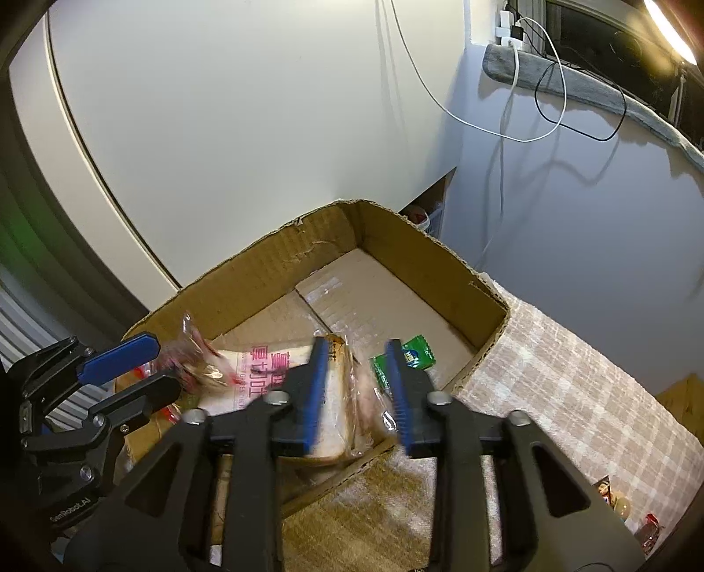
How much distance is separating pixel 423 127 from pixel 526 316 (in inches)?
14.64

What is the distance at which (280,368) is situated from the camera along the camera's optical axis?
16.5cm

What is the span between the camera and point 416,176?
49.2cm

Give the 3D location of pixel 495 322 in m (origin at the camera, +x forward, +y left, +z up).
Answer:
(0.159, -0.092, -0.028)

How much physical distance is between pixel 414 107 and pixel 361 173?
0.152m

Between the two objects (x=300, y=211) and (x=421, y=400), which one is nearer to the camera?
(x=421, y=400)

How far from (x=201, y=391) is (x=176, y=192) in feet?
0.559

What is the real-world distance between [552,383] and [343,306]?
192 mm

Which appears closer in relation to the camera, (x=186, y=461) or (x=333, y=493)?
(x=186, y=461)

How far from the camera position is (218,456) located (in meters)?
0.059

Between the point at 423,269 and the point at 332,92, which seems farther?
the point at 332,92

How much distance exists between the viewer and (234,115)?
0.199 m

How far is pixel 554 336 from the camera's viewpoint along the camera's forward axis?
0.189 metres

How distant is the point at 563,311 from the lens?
58.6cm

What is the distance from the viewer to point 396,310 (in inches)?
8.83

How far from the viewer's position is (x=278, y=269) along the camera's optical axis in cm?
23.1

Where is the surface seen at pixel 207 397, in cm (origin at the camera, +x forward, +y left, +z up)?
(15.5, 10.1, -8.2)

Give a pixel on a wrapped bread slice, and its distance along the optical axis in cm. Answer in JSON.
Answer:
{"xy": [264, 365], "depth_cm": 16.6}

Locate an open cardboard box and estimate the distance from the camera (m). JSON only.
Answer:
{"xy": [273, 273], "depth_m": 0.229}
